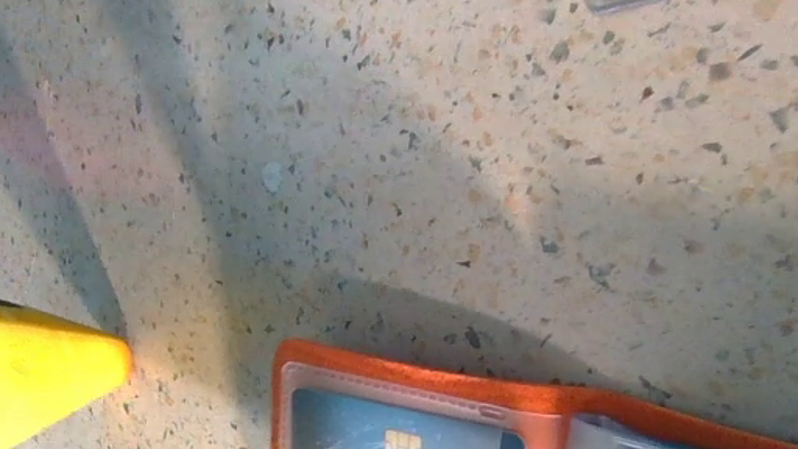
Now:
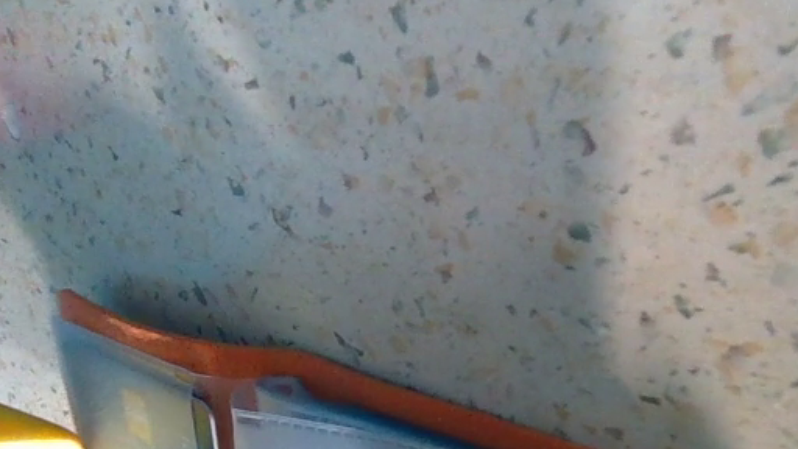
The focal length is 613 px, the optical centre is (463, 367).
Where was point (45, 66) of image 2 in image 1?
[336, 132]
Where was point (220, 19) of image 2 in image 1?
[570, 108]
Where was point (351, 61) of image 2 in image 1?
[717, 150]
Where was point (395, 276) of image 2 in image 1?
[726, 329]
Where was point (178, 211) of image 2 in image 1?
[466, 263]
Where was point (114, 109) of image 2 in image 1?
[412, 172]
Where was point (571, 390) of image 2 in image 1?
out of view
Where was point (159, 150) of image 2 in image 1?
[460, 209]
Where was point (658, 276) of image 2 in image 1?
out of view
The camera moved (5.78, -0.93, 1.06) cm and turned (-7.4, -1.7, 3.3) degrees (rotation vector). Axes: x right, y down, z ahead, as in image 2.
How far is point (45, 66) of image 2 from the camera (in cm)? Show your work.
In image 1: (336, 132)
Lens distortion: small
With the camera's turn undone = (336, 132) rotated by (7.4, 1.7, -3.3) degrees = (331, 46)
Shift in x = 331 − 45 = 286 px
Pixels from centre = 331 − 463 = -132 px
Depth = (focal length × move right − pixels from centre × move ahead) ÷ shift = (613 × 5.78 − (-132) × 1.06) ÷ 286 = (3543.14 − (-139.92)) ÷ 286 = 3683.06 ÷ 286 = 12.9 cm
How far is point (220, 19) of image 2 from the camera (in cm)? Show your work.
In image 1: (570, 108)
Lens distortion: small
With the camera's turn undone = (570, 108) rotated by (7.4, 1.7, -3.3) degrees = (578, 0)
Shift in x = 578 − 220 = 358 px
Pixels from centre = 578 − 463 = 115 px
Depth = (focal length × move right − pixels from centre × move ahead) ÷ shift = (613 × 5.78 − 115 × 1.06) ÷ 358 = (3543.14 − 121.9) ÷ 358 = 3421.24 ÷ 358 = 9.6 cm
